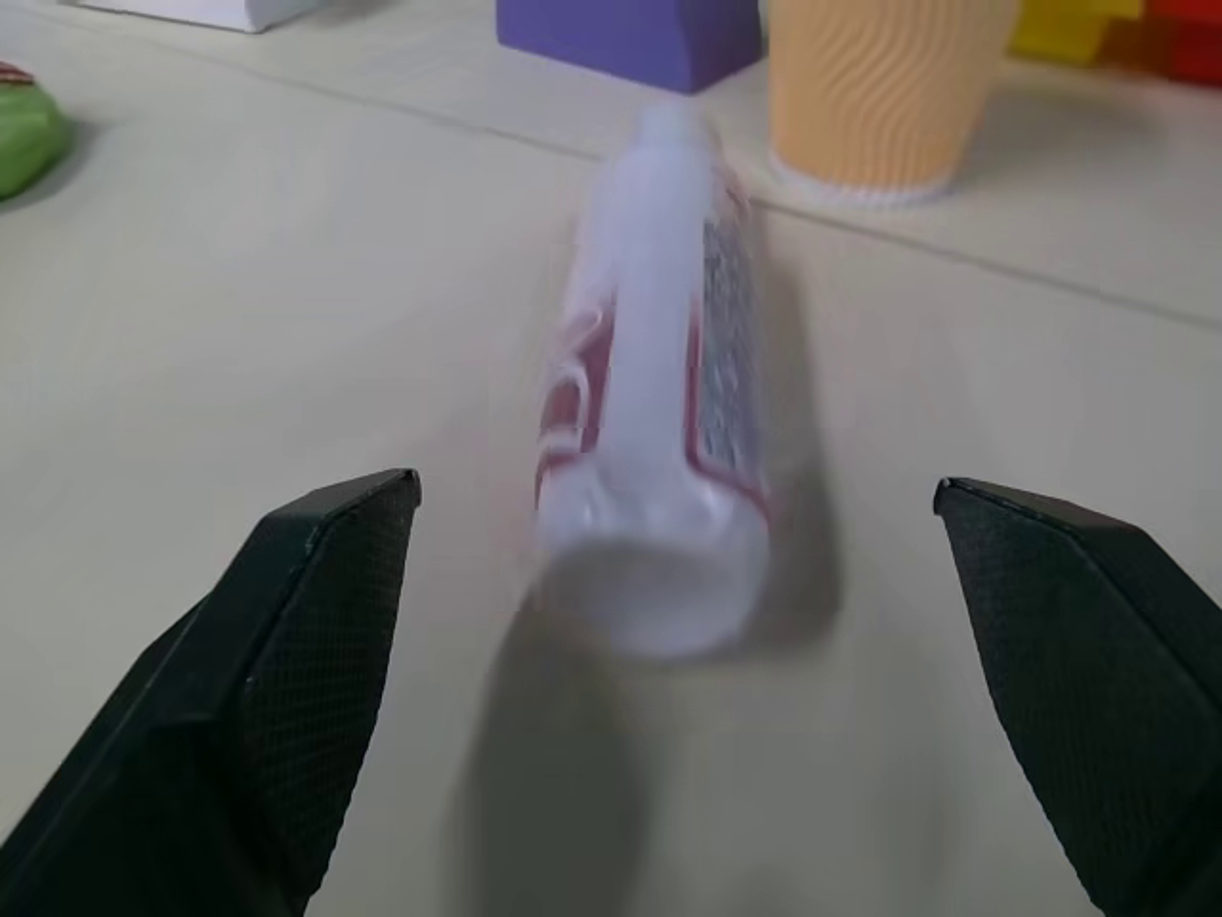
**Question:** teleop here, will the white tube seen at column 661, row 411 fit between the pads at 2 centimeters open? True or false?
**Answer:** False.

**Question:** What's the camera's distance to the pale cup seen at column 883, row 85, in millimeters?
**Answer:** 203 millimeters.

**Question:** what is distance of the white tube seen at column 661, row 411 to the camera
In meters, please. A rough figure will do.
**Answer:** 0.11 meters.

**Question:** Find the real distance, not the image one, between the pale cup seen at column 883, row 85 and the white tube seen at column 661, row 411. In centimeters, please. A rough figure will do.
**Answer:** 15 centimeters.

